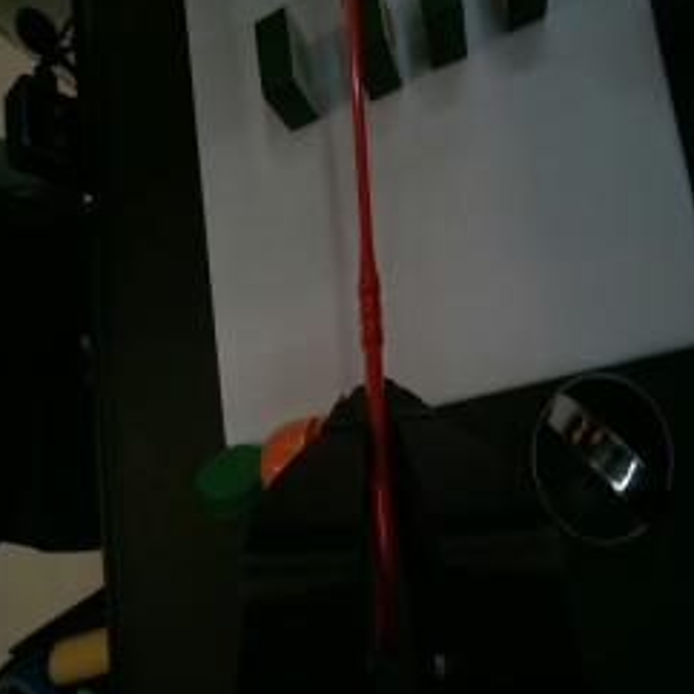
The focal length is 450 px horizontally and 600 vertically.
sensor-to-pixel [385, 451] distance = 10.7 cm
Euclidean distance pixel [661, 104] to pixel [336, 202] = 17.3 cm
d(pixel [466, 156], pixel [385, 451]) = 18.1 cm
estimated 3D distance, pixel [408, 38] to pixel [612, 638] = 26.6 cm
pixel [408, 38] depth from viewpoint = 26.7 cm
